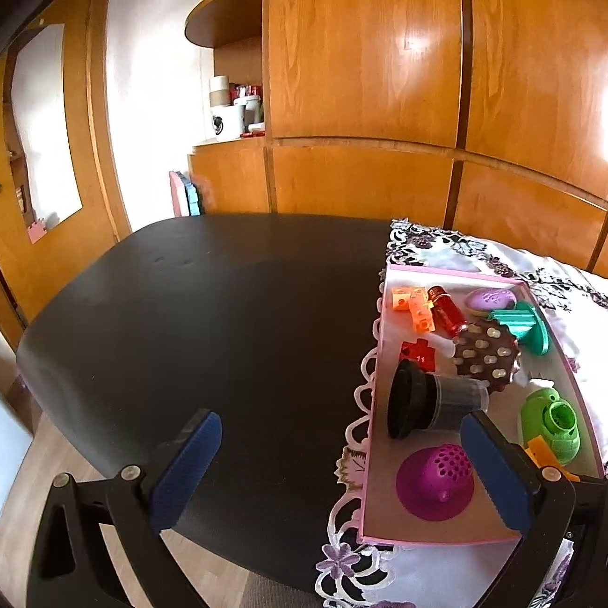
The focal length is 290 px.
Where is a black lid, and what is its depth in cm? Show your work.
Pixel: (408, 393)
Opposite edges: (402, 438), (412, 361)
Span in pixels = √((412 − 402)² + (438 − 361)²) = 78 px
Actual span ≈ 5.2 cm
Distance from the camera = focal length × actual span ÷ span in pixels = 290 × 5.2 ÷ 78 = 19.3 cm
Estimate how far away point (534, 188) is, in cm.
42.7
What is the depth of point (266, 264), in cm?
40.9
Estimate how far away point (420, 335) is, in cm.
28.3
